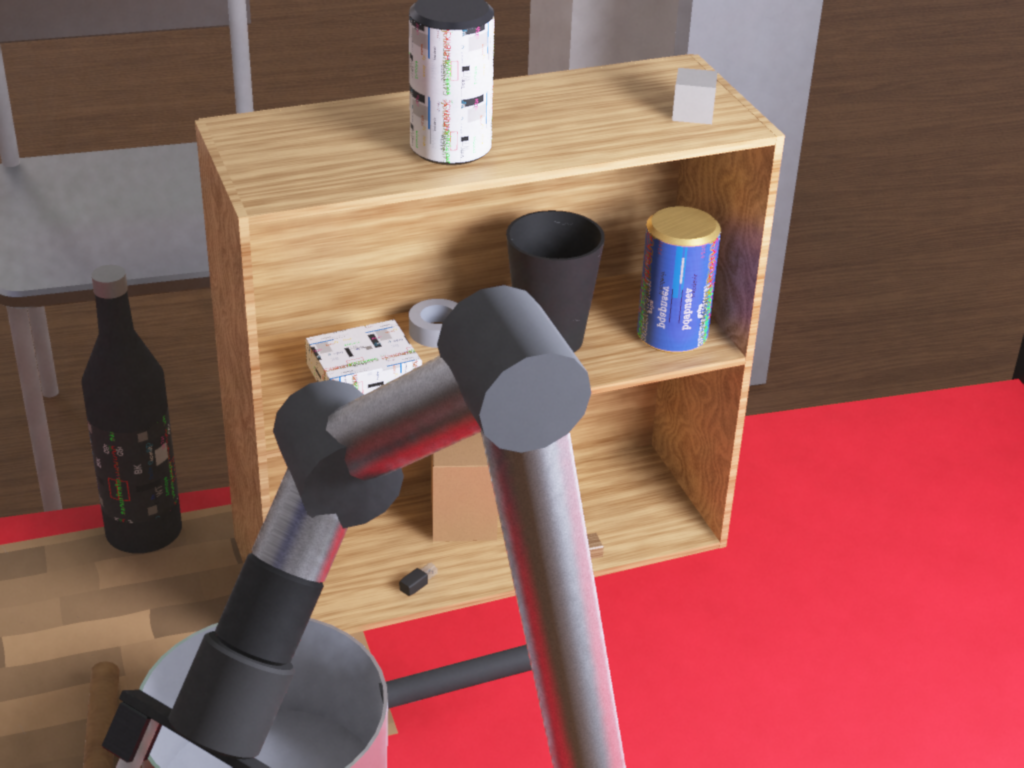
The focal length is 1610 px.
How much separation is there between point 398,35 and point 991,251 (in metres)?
1.646

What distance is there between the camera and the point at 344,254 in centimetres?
146.8

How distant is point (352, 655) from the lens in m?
1.350

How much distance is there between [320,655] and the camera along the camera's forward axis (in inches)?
54.14

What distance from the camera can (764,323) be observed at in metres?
2.870

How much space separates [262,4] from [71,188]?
74.76 inches

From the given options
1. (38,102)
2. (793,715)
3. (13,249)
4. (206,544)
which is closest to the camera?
(793,715)

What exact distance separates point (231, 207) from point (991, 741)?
2.638ft

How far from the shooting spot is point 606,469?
1705 millimetres

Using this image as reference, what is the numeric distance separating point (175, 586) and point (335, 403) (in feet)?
2.312

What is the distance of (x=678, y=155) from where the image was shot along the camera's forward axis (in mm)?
1326

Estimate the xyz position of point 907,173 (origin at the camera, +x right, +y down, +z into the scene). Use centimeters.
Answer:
(89.3, -47.5, 363.7)

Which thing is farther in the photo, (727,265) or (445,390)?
(727,265)

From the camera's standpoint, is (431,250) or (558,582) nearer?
(558,582)

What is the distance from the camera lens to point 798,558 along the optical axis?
5.288 feet

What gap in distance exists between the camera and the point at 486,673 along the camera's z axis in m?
1.301

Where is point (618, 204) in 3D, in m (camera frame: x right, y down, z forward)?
(0.102, -0.172, 1.544)
